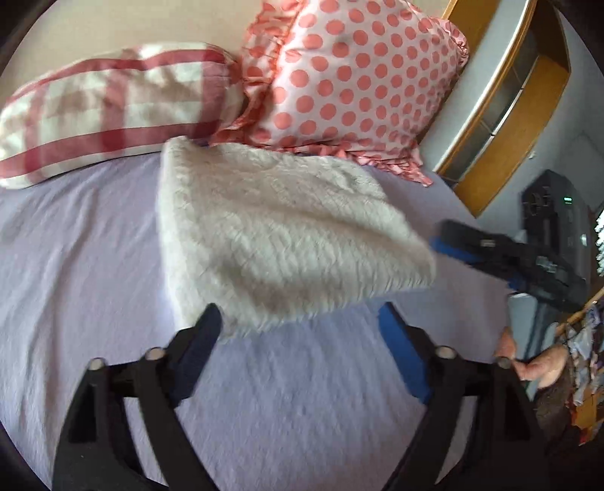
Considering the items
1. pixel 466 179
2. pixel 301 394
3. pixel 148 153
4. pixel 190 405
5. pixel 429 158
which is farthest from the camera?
pixel 466 179

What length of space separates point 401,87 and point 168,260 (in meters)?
0.468

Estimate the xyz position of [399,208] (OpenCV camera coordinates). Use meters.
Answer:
(0.182, -0.077, 0.402)

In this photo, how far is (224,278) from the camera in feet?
0.473

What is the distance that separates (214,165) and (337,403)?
255 millimetres

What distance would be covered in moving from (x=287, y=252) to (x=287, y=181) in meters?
0.098

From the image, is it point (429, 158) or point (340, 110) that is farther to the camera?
point (429, 158)

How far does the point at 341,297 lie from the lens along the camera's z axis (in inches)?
6.90

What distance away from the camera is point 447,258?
0.361 m

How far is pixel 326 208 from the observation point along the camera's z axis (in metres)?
0.222

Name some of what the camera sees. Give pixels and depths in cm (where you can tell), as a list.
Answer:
- red checked pillow [114, 110]
- polka-dot pillow [359, 75]: 29.5 cm
- lilac bedsheet [93, 244]
- cream knit sweater [272, 233]: 16.2 cm

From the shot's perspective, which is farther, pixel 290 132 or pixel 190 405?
pixel 290 132

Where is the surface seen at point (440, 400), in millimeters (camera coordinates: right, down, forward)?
(41, 45, 49)

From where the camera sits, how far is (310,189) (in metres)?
0.234

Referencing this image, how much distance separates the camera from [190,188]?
0.551 ft

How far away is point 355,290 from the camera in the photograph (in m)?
0.177

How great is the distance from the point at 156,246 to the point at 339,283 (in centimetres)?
17.2

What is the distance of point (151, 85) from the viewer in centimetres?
18.3
